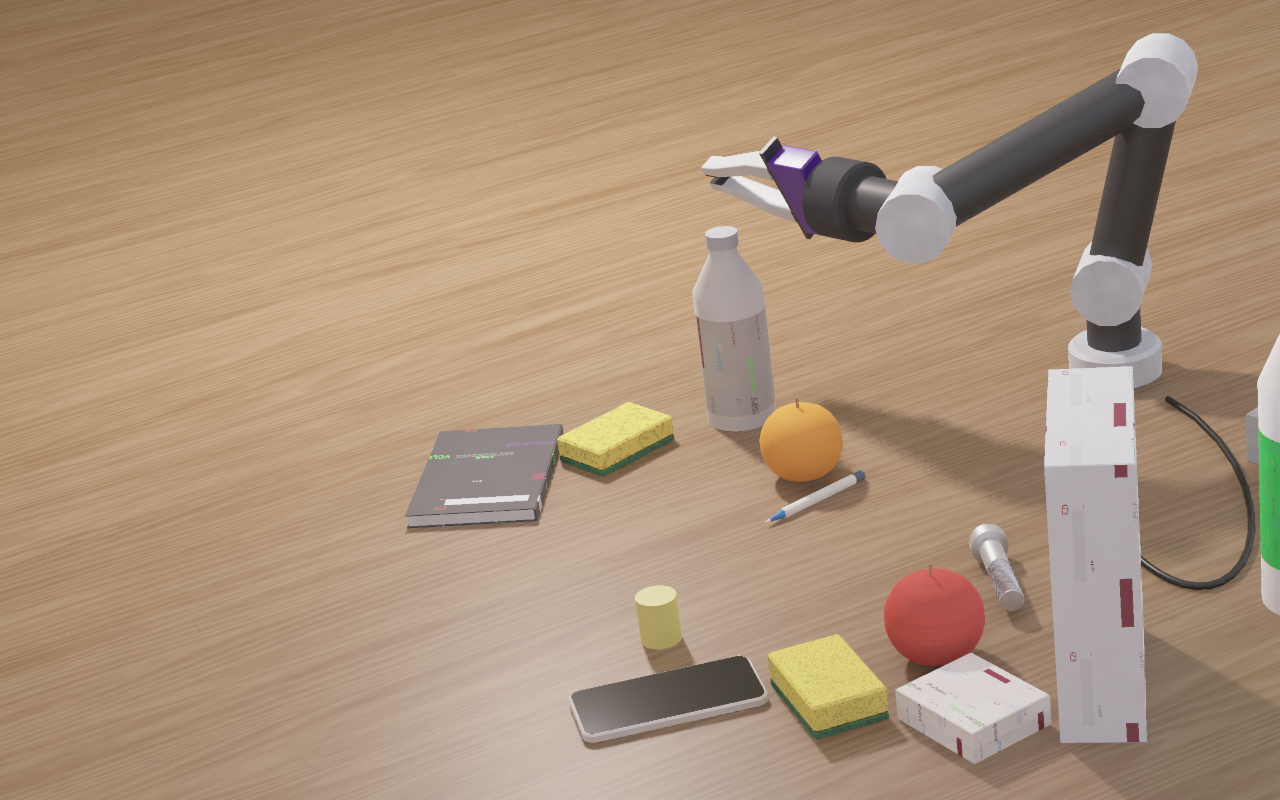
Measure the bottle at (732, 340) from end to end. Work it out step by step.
Actual size ≈ 19.6 cm
Endpoints: (720, 226), (743, 430)
Apparent size = √((743 - 720)² + (430 - 226)²) = 205 px
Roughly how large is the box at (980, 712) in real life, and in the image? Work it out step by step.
Actual size ≈ 9.3 cm
Endpoints: (918, 679), (1026, 737)
Apparent size = √((1026 - 918)² + (737 - 679)²) = 123 px
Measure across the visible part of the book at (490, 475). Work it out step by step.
Actual size ≈ 12.5 cm
Endpoints: (419, 480), (552, 472)
Apparent size = √((552 - 419)² + (480 - 472)²) = 133 px
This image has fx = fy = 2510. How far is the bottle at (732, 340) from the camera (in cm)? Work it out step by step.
Depth = focal length · actual size / apparent size = 2510 · 19.6 / 205 = 240.0 cm
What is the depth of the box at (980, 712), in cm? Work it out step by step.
Depth = focal length · actual size / apparent size = 2510 · 9.3 / 123 = 189.8 cm
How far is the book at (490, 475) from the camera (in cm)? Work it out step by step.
Depth = focal length · actual size / apparent size = 2510 · 12.5 / 133 = 235.9 cm
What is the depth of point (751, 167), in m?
2.33
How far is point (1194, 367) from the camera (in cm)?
237.2
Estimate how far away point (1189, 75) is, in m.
2.22
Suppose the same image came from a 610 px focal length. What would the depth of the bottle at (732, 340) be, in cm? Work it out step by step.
Depth = focal length · actual size / apparent size = 610 · 19.6 / 205 = 58.3 cm
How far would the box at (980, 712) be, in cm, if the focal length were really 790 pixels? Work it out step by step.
Depth = focal length · actual size / apparent size = 790 · 9.3 / 123 = 59.7 cm
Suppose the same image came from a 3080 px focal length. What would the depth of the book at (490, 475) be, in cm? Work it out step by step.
Depth = focal length · actual size / apparent size = 3080 · 12.5 / 133 = 289.5 cm
